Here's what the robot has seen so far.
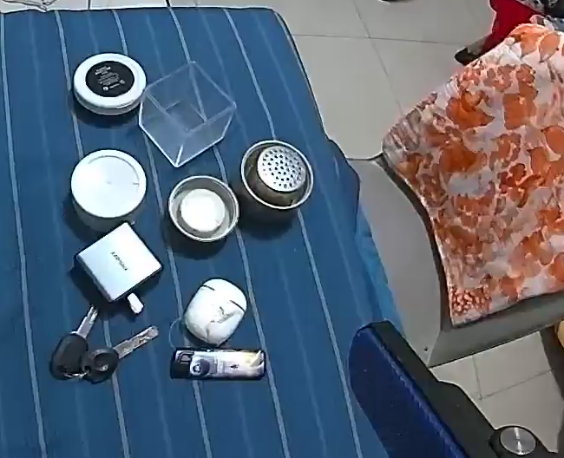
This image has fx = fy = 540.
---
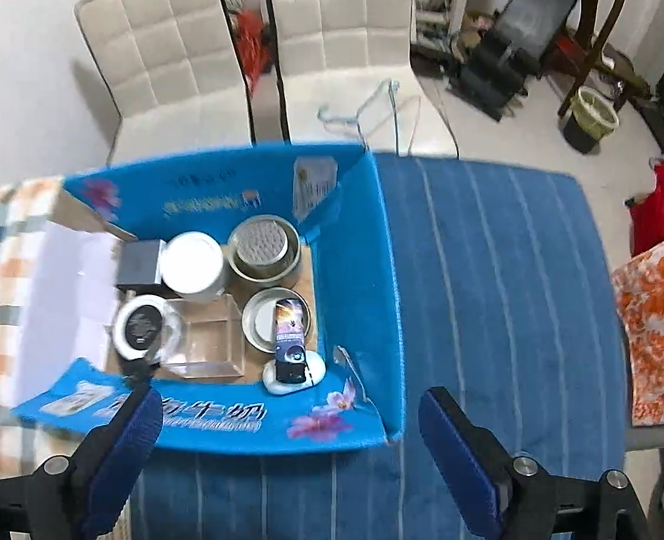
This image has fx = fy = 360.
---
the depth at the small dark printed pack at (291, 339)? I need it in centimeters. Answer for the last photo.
30 cm
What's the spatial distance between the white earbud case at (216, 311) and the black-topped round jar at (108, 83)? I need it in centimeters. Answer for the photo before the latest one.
25 cm
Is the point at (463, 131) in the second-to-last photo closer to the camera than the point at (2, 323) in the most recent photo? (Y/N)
N
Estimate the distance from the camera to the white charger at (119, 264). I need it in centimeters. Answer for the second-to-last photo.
43 cm
